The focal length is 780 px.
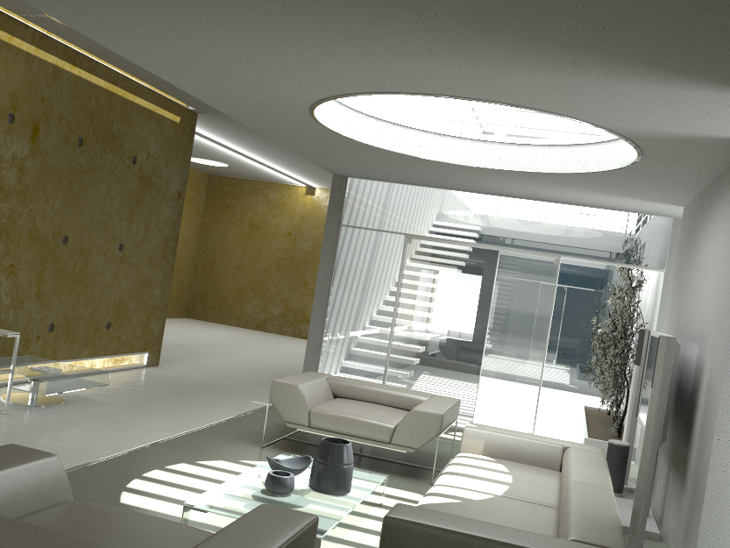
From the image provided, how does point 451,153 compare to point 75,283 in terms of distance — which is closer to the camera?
point 451,153

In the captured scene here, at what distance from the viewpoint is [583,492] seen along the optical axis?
4142 mm

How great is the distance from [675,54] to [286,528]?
8.32 ft

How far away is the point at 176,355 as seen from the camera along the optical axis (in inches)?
445

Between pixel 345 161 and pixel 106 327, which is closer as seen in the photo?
pixel 345 161

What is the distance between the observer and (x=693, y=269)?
6.27m

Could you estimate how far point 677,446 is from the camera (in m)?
5.71

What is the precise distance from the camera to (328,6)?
3431 millimetres

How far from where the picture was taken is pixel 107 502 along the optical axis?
4616mm

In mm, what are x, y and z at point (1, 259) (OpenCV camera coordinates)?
(-3288, -127, 7112)

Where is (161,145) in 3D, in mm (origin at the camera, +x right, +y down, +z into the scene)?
(-2441, -1538, 9403)

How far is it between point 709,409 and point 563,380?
391 inches

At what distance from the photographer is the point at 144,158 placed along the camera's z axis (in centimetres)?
908

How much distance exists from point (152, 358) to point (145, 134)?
2833mm

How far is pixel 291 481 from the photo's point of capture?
4.60 metres

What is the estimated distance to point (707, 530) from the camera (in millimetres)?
4477

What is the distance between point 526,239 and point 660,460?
10.0 ft

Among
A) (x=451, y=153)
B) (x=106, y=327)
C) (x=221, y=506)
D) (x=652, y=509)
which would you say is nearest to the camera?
(x=221, y=506)

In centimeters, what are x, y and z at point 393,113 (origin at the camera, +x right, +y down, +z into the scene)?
(25, -138, 669)

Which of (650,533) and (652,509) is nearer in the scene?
(650,533)

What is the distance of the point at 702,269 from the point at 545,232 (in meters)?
2.93

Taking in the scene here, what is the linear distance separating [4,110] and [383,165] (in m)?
3.52

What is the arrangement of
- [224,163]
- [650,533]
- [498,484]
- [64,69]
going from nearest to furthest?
1. [498,484]
2. [650,533]
3. [64,69]
4. [224,163]
